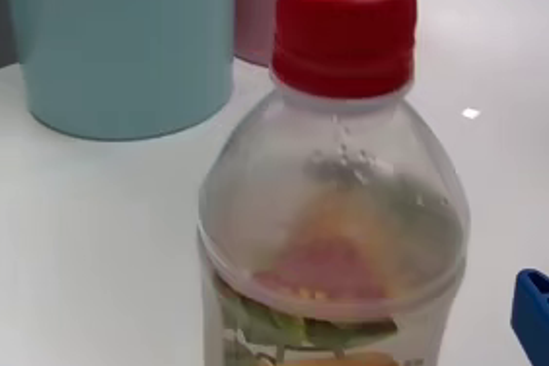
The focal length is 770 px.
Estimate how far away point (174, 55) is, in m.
0.48
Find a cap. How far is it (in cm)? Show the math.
Location: (349, 30)
Edges: (277, 23), (413, 32)
Size in the image = √((413 − 277)² + (32 − 23)²) = 136 px
Physical size ≈ 2.9 cm
Distance = focal length × physical size / size in the image = 770 × 2.9 / 136 = 16.4 cm
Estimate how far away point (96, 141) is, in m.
0.50
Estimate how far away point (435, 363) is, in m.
0.19
